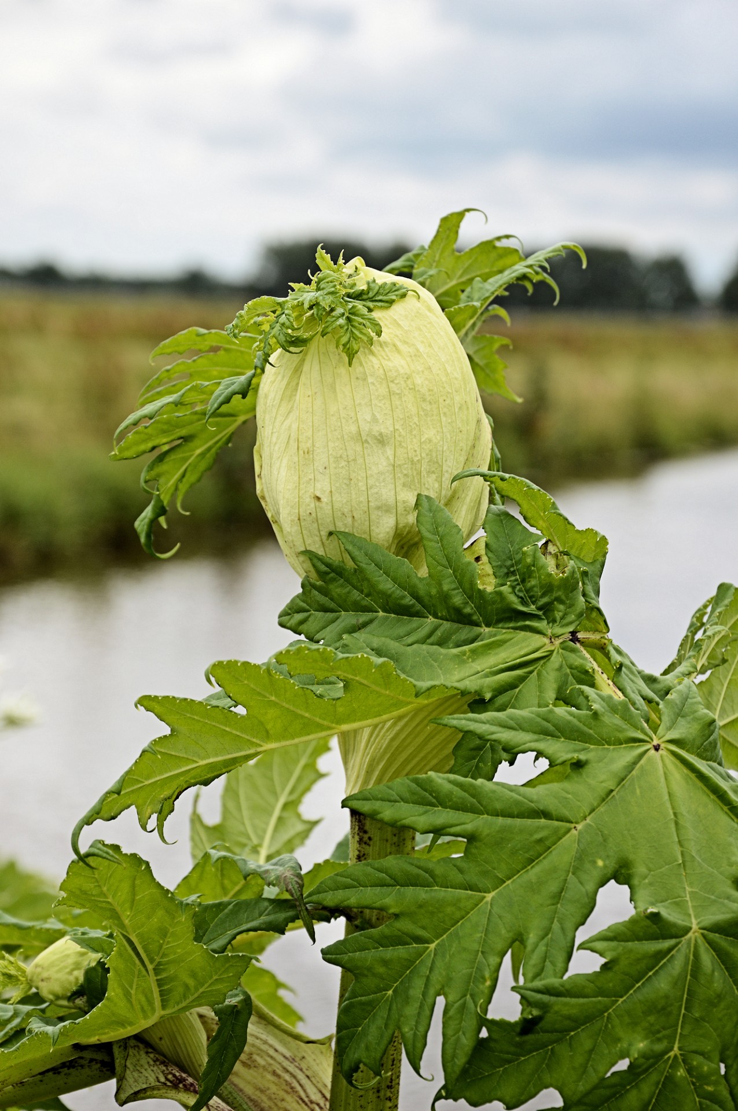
[request] Hey, how wide's the pale yellow bud sheath at (370, 433)? Use mm.
[reply] Approximately 116 mm
[request] need distance the green serrated leaf at (257, 728) to the pale yellow bud sheath at (370, 433)
Use mm.
[reply] Approximately 144 mm
[request] Need depth of the green serrated leaf at (257, 728) from the camera. Use mm.
[reply] Approximately 644 mm
[request] Find the distance between the pale yellow bud sheath at (370, 433) and the camera. Use mm.
[reply] Approximately 701 mm
